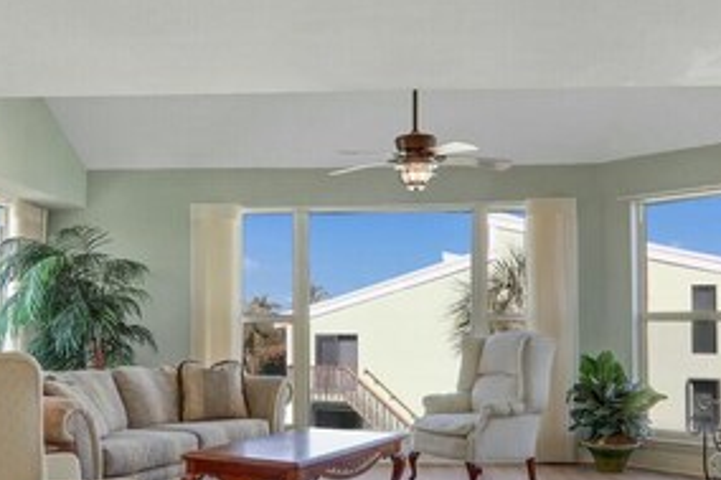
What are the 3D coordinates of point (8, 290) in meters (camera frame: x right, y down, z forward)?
(-2.45, 0.36, 6.31)

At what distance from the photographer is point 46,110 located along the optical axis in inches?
261

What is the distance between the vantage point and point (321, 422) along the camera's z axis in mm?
7556

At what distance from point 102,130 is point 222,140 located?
0.91 m

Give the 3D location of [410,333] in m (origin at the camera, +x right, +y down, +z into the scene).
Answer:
(0.40, 0.77, 7.48)

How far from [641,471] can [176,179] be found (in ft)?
13.9

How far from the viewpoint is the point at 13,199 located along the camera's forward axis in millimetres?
6633

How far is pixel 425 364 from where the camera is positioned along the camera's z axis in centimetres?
744

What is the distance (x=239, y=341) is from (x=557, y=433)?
257 centimetres

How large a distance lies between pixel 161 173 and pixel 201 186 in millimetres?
344

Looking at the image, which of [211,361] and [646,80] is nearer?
[646,80]

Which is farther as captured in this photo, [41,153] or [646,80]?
[41,153]

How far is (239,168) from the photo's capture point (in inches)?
295

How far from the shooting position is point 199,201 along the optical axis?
292 inches

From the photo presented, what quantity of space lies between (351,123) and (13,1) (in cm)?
380

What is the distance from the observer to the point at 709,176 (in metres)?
6.77

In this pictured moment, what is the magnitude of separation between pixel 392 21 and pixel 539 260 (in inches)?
151

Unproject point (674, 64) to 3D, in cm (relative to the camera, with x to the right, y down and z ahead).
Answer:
(146, -81, 437)

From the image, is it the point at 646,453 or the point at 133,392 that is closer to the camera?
the point at 133,392

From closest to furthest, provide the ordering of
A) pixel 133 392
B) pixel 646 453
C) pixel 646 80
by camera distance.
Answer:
pixel 646 80 < pixel 133 392 < pixel 646 453

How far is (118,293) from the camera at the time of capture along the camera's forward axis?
6.52 m

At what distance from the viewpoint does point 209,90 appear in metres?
4.71

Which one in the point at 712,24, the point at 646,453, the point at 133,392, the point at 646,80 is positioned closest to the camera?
the point at 712,24
